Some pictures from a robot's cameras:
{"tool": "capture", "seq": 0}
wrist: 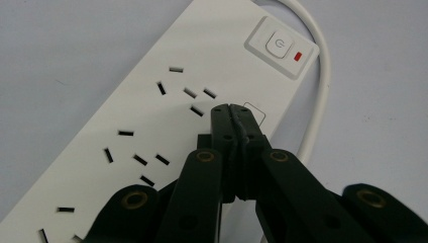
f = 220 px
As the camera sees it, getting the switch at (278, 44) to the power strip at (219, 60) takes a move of 1.4 inches left, 0.4 inches down and 0.2 inches back.
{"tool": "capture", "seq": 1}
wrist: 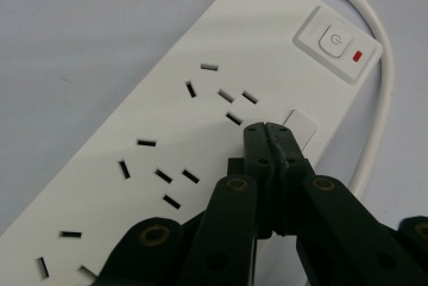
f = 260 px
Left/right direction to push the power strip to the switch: right.
